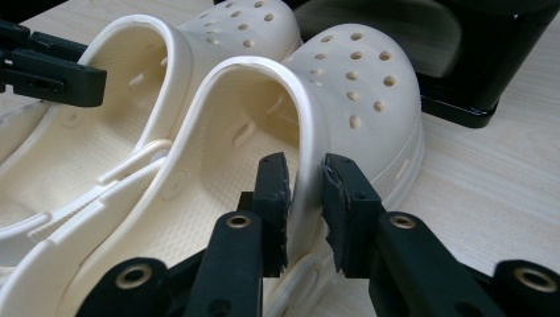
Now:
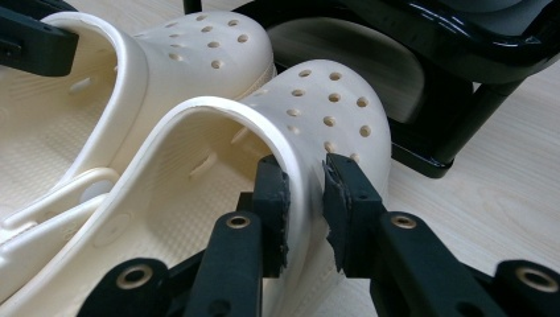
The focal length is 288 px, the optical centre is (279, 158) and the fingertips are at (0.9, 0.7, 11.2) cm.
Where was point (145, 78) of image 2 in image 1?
[190, 61]
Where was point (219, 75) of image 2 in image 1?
[251, 53]
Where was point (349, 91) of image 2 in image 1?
[371, 48]
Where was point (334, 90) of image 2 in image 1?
[356, 49]
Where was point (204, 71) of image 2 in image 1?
[237, 51]
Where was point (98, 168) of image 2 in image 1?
[159, 139]
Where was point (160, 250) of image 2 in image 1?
[214, 205]
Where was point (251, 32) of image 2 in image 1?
[276, 10]
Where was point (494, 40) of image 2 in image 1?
out of view
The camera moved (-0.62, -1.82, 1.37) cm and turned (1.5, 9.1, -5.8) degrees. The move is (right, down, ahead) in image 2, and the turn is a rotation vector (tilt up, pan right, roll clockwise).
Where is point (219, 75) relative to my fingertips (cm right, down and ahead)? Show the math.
In image 1: (251, 53)
Lens distortion: small
Without the rotation = (251, 53) rotated by (-1.5, -9.1, 5.8) degrees = (215, 54)
Shift in y = 54 - 75 = -21 px
Pixels from centre = 54 - 158 = -104 px
Depth = (focal length * move down - pixels from centre * move ahead) / shift = (288 * (-1.82) - (-104) * 1.37) / (-21) = (-524.16 - (-142.48)) / (-21) = -381.68 / (-21) = 18.2 cm
Right of the camera = (x - centre x) * depth / focal length = (219 - 279) * 18.2 / 288 = -3.8 cm
Down from the camera = (y - centre y) * depth / focal length = (75 - 158) * 18.2 / 288 = -5.2 cm
From the fingertips = (right, down, depth) - fingertips = (-3.8, -5.2, 18.2) - (0.9, 0.7, 11.2) = (-4.7, -5.9, 7.0) cm
Between the fingers? no
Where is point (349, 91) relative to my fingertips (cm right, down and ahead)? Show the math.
In image 1: (371, 48)
Lens distortion: small
Without the rotation = (371, 48) rotated by (-1.5, -9.1, 5.8) degrees = (332, 68)
Shift in y = 68 - 91 = -23 px
Pixels from centre = 68 - 158 = -90 px
Depth = (focal length * move down - pixels from centre * move ahead) / shift = (288 * (-1.82) - (-90) * 1.37) / (-23) = (-524.16 - (-123.3)) / (-23) = -400.86 / (-23) = 17.4 cm
Right of the camera = (x - centre x) * depth / focal length = (349 - 279) * 17.4 / 288 = 4.2 cm
Down from the camera = (y - centre y) * depth / focal length = (91 - 158) * 17.4 / 288 = -4.0 cm
From the fingertips = (right, down, depth) - fingertips = (4.2, -4.0, 17.4) - (0.9, 0.7, 11.2) = (3.3, -4.7, 6.2) cm
Between the fingers? no
